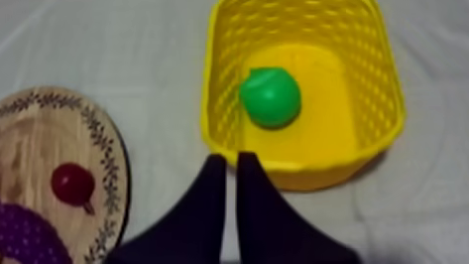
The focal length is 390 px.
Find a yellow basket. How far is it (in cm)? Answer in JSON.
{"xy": [298, 25], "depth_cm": 45.6}
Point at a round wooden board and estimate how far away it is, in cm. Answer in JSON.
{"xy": [44, 129], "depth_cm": 44.8}
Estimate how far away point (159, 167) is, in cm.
41.5
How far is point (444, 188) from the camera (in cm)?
36.7
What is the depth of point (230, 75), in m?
0.427
